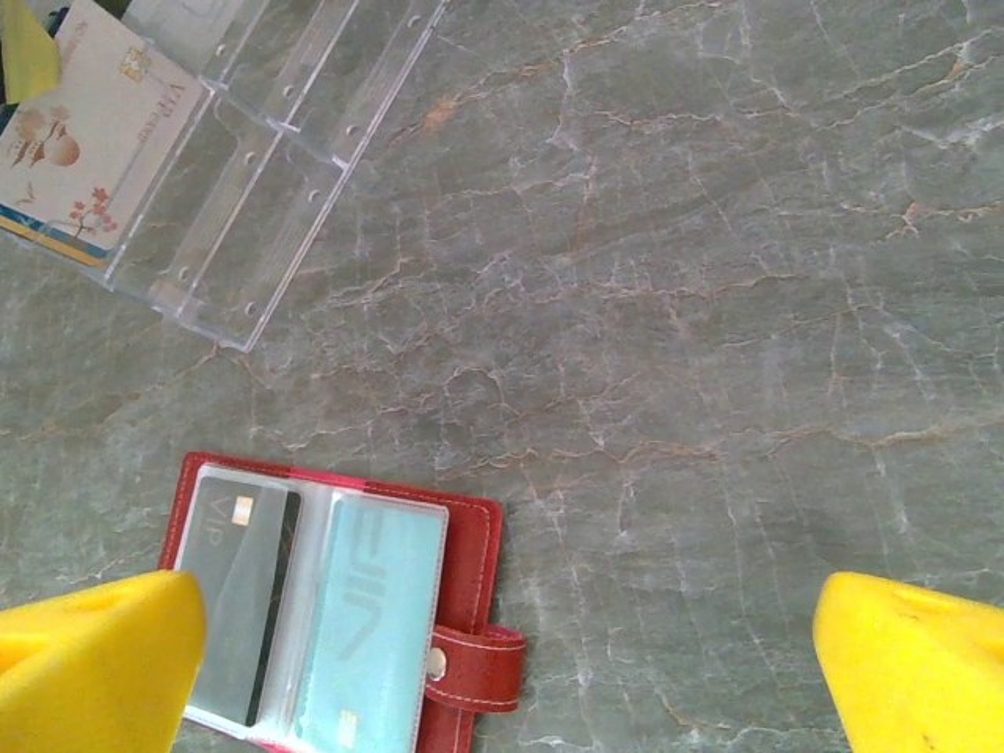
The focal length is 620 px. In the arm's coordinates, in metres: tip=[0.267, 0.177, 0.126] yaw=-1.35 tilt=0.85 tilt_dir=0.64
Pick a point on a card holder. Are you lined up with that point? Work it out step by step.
Card holder: pixel (338, 612)
Spot straight below the gripper: (661, 582)
Gap right in the image: about -0.115 m
Gap up in the image: about -0.011 m
Image right, in the arm's axes = (cos(yaw), sin(yaw)) = (cos(-1.35), sin(-1.35)) = (0.219, -0.976)
Image up, in the arm's axes = (-sin(yaw), cos(yaw)) = (0.976, 0.219)
Move = gap right * image right + gap up * image up = -0.115 * (0.219, -0.976) + (-0.011) * (0.976, 0.219) = (-0.036, 0.110) m
Target = tip + move = (0.267, 0.177) + (-0.036, 0.110) = (0.231, 0.287) m
Length of the move = sqrt((-0.036)^2 + 0.110^2) = 0.116 m
Lined up (within 0.02 m)? 0.116 >= 0.02, so no
